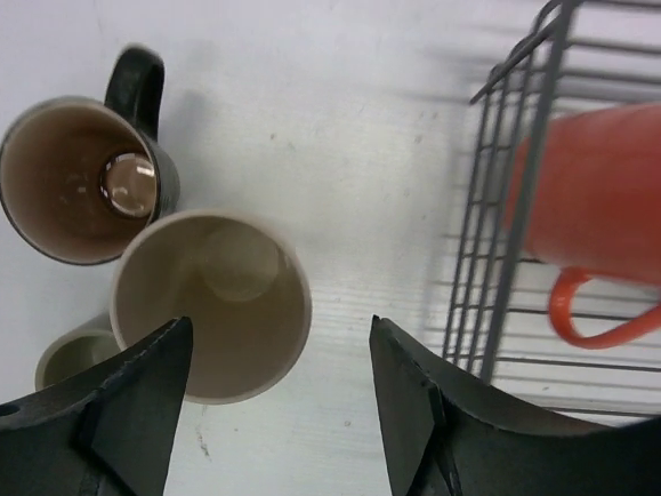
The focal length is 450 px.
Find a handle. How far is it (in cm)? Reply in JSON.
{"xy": [134, 90], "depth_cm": 19.0}
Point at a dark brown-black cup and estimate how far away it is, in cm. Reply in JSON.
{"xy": [86, 177], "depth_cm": 23.7}
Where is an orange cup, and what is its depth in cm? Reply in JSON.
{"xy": [596, 212], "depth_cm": 17.9}
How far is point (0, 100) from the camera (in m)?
0.253
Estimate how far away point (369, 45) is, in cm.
25.1
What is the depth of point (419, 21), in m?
0.250
